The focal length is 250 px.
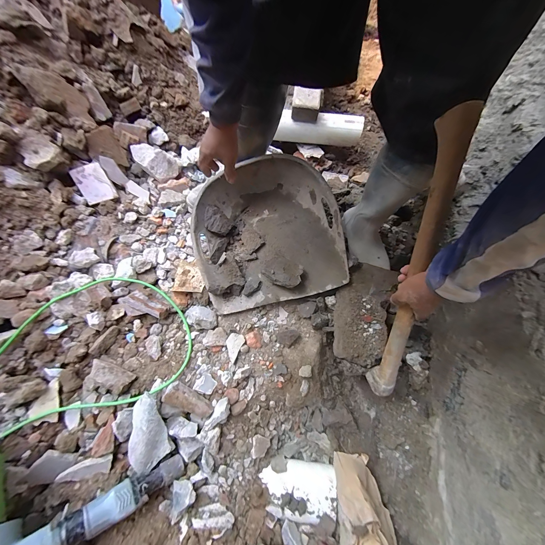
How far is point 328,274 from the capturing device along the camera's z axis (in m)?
0.677

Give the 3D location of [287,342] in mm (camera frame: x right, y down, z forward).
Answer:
(38, 176, 639)

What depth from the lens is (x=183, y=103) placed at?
39.75 inches

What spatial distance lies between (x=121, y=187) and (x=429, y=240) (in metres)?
0.926

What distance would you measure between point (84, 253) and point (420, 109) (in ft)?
2.765

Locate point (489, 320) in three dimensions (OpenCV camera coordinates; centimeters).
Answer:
(43.8, 9.7, 51.0)

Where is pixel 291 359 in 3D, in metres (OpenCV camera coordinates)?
(0.047, 0.219, 0.636)

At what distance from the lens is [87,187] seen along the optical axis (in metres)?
0.773

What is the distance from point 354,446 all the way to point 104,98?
1365 mm

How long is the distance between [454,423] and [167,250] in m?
0.848

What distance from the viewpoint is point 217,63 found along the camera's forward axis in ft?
1.184

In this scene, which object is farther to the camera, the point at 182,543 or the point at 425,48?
the point at 182,543

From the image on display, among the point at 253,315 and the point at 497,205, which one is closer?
the point at 497,205

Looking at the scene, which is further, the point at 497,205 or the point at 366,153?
the point at 366,153

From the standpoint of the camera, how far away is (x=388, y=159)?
564 mm

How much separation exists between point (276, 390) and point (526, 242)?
0.554m

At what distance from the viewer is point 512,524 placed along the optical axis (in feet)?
1.285

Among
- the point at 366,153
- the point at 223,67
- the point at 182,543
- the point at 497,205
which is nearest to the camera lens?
the point at 497,205

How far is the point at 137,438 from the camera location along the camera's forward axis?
0.528 m

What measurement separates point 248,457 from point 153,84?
1.295m

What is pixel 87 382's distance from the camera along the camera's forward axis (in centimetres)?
58.9

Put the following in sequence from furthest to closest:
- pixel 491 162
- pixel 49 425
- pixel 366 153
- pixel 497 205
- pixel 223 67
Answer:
pixel 366 153, pixel 491 162, pixel 49 425, pixel 223 67, pixel 497 205

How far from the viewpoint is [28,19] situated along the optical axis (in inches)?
31.14
